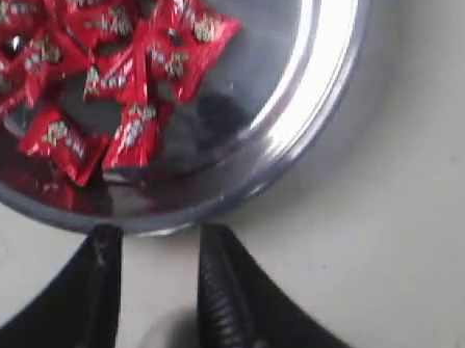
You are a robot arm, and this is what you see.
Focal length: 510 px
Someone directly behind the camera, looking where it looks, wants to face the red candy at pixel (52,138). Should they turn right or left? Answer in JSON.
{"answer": "left"}
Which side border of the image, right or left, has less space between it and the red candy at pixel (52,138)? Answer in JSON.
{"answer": "left"}
